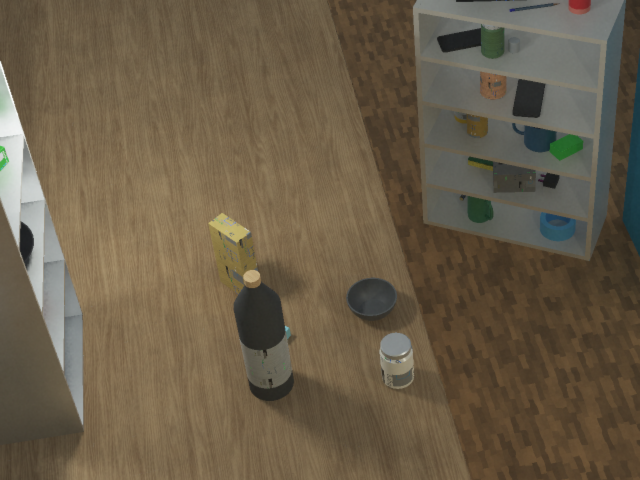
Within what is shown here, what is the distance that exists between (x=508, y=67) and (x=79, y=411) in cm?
160.6

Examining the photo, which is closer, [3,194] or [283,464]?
[3,194]

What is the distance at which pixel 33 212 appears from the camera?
2.55 metres

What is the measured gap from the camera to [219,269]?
2.82 meters

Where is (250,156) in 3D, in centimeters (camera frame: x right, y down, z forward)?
(-16.0, -19.2, 311.4)

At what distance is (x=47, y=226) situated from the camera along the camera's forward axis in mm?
2622

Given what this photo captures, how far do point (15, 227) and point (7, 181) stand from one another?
0.12 m

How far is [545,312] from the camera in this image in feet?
12.74

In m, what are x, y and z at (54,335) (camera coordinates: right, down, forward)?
(-0.501, 0.180, 2.554)

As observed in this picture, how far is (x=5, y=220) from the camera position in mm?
2192

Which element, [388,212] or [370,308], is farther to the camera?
[388,212]

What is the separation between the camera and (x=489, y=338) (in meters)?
3.84

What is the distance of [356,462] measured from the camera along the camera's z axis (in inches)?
98.56

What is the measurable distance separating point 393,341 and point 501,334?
1338 millimetres

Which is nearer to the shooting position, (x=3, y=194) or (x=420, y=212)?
(x=3, y=194)

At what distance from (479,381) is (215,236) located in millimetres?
1257

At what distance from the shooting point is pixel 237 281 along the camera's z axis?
2.78 meters
